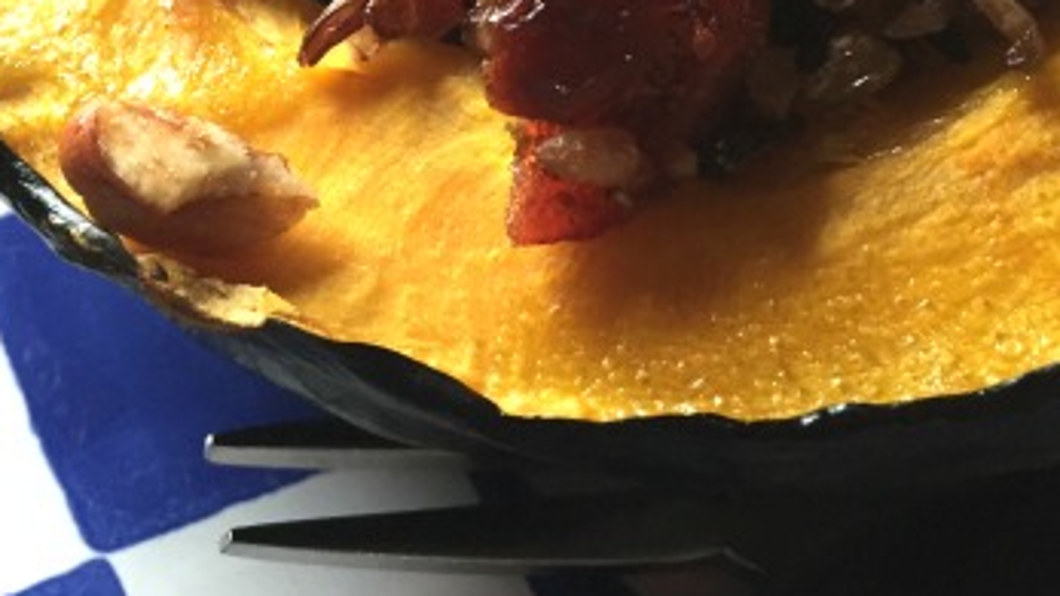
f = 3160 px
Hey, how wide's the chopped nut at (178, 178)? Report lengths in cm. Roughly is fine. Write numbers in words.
one centimetre
